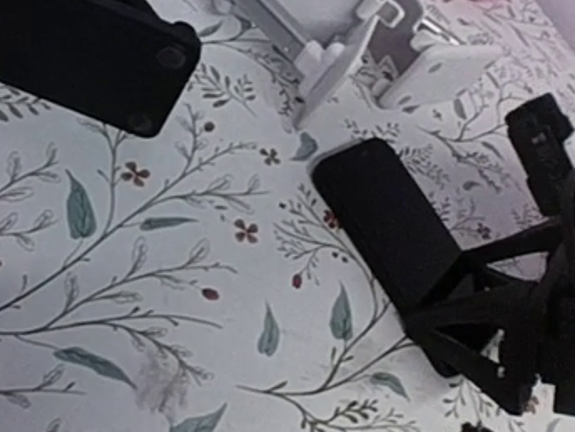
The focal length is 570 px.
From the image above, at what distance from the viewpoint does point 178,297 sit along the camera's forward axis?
0.823 feet

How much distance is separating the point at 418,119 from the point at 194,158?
19.9 cm

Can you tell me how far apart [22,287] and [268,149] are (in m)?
0.161

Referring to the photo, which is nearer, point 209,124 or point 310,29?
point 209,124

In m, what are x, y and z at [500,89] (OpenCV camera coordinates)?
(0.211, -0.120, 0.527)

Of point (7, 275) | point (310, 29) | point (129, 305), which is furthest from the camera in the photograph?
point (310, 29)

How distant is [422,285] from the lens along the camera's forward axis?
0.321 m

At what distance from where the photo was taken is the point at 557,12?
2.577 ft

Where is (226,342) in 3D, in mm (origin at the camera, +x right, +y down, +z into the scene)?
(-27, 57, 252)

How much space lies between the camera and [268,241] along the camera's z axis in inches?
11.48

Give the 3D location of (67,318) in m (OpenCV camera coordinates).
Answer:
(-0.089, 0.043, 0.219)

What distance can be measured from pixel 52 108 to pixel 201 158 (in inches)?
3.22

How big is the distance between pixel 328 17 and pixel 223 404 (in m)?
0.256

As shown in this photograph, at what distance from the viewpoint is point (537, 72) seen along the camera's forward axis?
606 mm

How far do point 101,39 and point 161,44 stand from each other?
0.028m

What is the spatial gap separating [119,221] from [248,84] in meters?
0.134

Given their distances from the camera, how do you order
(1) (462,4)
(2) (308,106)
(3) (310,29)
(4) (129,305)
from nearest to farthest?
1. (4) (129,305)
2. (2) (308,106)
3. (3) (310,29)
4. (1) (462,4)

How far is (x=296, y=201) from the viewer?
316 millimetres

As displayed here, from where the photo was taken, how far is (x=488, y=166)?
1.443 ft

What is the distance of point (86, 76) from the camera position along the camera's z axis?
24.9cm

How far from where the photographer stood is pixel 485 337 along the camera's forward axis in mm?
302

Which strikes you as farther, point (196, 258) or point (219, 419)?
point (196, 258)

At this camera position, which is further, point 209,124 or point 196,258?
point 209,124
